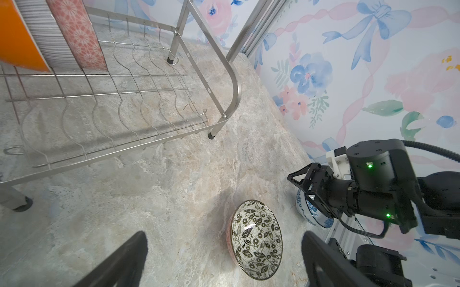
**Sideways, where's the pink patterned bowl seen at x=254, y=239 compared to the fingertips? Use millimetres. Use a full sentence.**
Seen from the wrist camera, the pink patterned bowl seen at x=254, y=239 is offset from the fingertips by 60 mm right.

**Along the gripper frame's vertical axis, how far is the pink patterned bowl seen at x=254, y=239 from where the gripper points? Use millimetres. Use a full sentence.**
The up/down move of the end effector in its own frame that lines it up with the pink patterned bowl seen at x=254, y=239 is 219 mm down.

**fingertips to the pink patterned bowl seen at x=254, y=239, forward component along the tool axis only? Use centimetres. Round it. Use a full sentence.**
The axial distance from the jaws to the pink patterned bowl seen at x=254, y=239 is 15 cm.

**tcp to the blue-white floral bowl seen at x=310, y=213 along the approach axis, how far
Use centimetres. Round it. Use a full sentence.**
Looking down the gripper's axis, the fingertips are behind the blue-white floral bowl seen at x=310, y=213 by 23 cm.

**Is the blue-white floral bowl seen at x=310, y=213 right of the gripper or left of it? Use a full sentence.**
Horizontally, the blue-white floral bowl seen at x=310, y=213 is offset from the gripper to the right.

